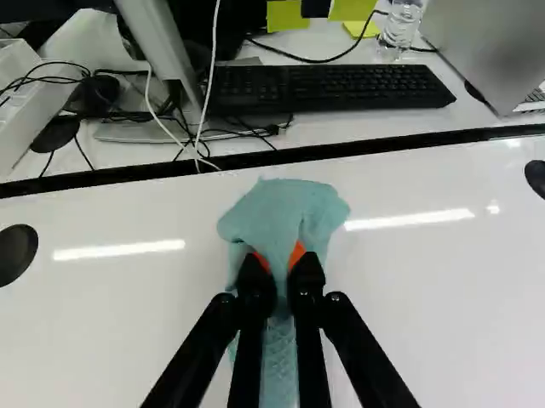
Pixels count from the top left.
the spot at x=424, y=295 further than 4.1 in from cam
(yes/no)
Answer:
yes
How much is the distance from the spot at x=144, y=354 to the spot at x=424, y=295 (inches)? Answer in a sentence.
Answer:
The distance of the spot at x=144, y=354 from the spot at x=424, y=295 is about 13.0 in.
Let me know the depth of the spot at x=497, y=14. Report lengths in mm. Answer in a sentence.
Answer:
The spot at x=497, y=14 lies at roughly 315 mm from the camera.
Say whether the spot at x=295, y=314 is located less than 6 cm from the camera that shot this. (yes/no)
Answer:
no
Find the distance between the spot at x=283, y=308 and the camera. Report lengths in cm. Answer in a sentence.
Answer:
Measured from the camera, the spot at x=283, y=308 is 12.9 cm away.
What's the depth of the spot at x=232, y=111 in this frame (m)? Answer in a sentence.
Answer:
The spot at x=232, y=111 appears at a camera distance of 0.337 m.
